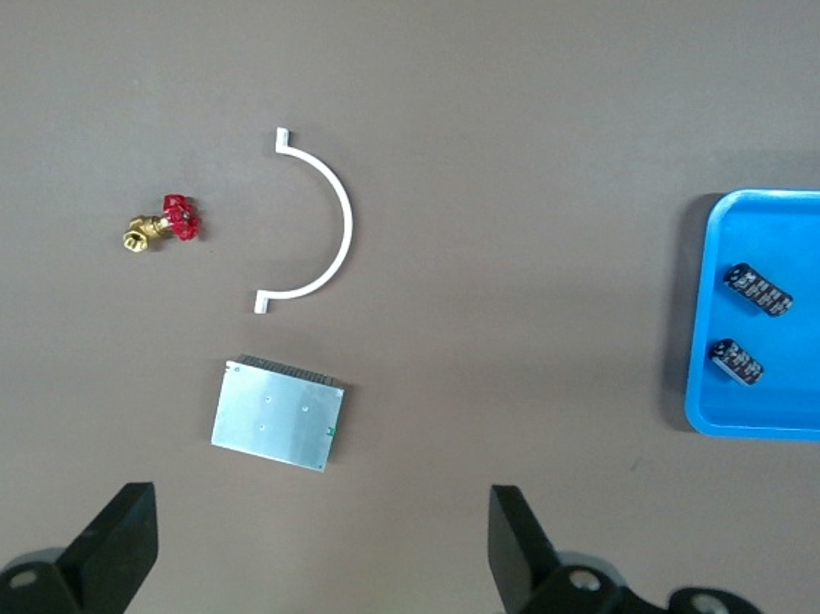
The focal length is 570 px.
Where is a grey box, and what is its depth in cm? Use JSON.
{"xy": [276, 409], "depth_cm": 61.5}
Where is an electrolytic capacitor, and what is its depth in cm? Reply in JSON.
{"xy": [743, 280], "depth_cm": 58.5}
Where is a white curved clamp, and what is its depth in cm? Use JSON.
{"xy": [283, 149], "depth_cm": 58.9}
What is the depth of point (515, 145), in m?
0.595
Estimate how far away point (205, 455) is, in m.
0.665
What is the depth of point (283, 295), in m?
0.610
